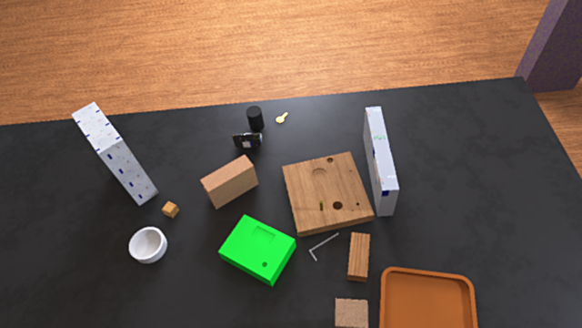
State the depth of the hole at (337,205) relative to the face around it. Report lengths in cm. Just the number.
2.1
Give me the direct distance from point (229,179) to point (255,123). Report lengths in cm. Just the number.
22.1
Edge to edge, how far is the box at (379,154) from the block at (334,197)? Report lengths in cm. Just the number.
1.2
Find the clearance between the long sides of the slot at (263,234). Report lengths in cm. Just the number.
2.4
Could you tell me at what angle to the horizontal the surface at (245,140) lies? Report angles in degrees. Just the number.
90
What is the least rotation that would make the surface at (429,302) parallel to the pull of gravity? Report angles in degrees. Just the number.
90
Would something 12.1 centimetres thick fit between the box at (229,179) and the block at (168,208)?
no
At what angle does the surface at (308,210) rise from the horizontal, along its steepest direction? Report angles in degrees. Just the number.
0
